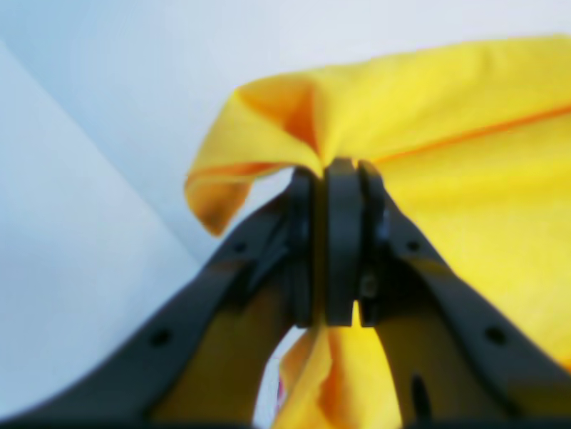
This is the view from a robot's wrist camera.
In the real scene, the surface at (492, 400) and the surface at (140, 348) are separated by 2 inches, point to point.
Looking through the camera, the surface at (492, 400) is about 2 inches away.
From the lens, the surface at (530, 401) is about 2 inches away.
